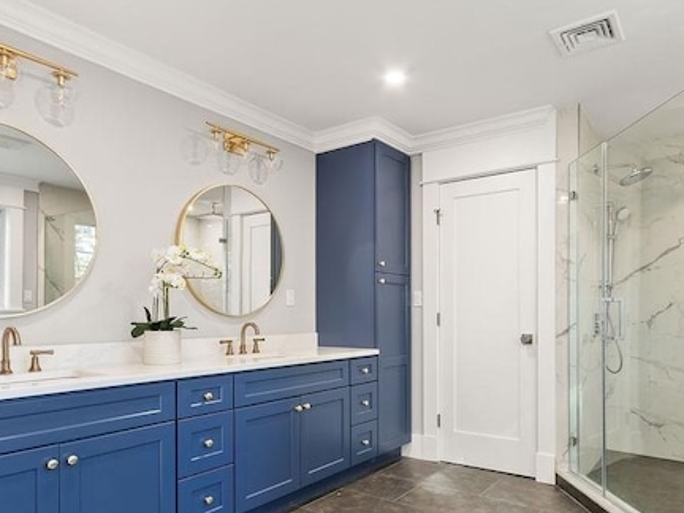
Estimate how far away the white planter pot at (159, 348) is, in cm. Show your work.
Opposite edges: (143, 347), (180, 347)
Physical size ≈ 19.2 cm
Apparent size = 180 − 143 = 37 px
Focal length ≈ 470 px
Distance from the camera = focal length × physical size / apparent size = 470 × 19.2 / 37 = 243.9 cm
